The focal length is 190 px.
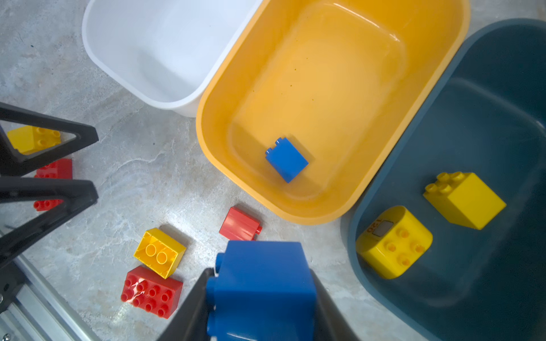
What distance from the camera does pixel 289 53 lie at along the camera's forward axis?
0.777 feet

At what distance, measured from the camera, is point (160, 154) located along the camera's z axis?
0.25m

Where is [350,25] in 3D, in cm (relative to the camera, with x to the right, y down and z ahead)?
(11.0, -16.2, 22.9)

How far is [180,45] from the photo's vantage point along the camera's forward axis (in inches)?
10.12

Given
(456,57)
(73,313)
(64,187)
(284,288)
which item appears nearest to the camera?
(284,288)

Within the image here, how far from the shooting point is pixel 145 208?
25.1cm

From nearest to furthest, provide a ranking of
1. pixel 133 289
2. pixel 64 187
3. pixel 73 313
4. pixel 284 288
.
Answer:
pixel 284 288, pixel 64 187, pixel 133 289, pixel 73 313

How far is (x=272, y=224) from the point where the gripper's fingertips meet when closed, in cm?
13.7

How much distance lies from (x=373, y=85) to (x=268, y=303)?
242mm

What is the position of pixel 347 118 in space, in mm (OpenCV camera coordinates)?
(103, -57, 223)

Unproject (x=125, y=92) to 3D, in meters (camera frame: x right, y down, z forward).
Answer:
(-0.185, -0.101, 0.266)

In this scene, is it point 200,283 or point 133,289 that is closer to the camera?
point 200,283

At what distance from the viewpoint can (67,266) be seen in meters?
0.26

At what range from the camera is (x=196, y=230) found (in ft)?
0.79

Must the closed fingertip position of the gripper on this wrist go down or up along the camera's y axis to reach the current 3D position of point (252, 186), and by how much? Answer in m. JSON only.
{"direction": "up", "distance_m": 0.036}

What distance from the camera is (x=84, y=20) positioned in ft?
0.67

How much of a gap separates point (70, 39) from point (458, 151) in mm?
530

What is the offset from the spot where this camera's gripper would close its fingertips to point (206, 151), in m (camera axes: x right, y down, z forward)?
(-0.048, -0.066, 0.082)

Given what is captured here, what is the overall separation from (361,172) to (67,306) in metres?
0.40

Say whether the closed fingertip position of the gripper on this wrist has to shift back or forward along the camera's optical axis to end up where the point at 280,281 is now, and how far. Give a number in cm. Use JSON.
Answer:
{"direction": "back", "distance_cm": 1.9}

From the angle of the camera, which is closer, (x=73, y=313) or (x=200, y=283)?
(x=200, y=283)

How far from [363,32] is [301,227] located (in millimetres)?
228

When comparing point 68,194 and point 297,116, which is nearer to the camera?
point 68,194

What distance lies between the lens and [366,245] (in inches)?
7.49

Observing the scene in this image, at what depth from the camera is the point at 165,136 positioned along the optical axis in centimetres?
25.4

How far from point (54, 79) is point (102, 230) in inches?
8.83

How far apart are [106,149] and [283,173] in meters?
0.24
